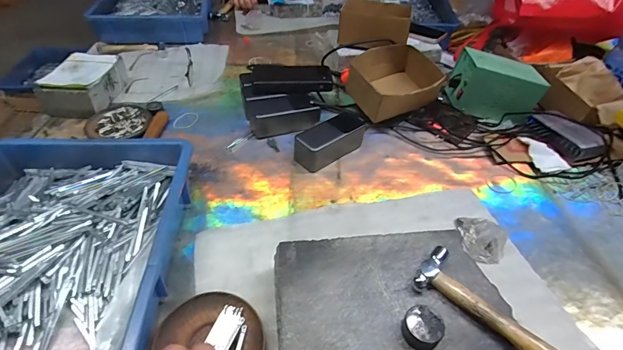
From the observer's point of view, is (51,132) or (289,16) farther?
(289,16)

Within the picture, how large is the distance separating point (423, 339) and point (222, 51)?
2.681 ft

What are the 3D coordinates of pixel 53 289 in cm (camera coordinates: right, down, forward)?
(-29.6, 13.1, 41.1)

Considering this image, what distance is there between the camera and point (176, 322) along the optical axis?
1.331 ft

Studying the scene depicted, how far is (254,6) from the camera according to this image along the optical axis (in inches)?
44.71

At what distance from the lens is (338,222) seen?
523 millimetres

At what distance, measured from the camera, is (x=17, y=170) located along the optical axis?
0.528 m

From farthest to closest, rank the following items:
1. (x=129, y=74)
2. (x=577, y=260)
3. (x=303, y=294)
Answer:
(x=129, y=74) → (x=577, y=260) → (x=303, y=294)

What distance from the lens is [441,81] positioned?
657 mm

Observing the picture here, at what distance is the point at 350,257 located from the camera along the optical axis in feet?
1.384

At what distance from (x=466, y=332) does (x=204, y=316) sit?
0.285 metres

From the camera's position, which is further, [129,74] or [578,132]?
[129,74]

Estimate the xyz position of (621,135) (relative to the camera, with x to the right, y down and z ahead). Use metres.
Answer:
(0.608, -0.079, 0.704)

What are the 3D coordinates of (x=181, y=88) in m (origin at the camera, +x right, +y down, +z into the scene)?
(-0.284, -0.189, 0.781)

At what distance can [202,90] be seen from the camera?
2.548 feet

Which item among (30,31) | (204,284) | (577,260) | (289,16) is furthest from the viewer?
(30,31)

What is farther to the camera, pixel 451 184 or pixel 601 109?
pixel 601 109

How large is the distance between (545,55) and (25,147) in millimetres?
1092

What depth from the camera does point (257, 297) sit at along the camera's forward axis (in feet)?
1.449

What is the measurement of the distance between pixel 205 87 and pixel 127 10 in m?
0.460

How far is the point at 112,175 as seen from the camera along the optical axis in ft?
1.693

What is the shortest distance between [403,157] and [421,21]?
1.869ft

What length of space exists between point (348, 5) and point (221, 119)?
1.176 feet
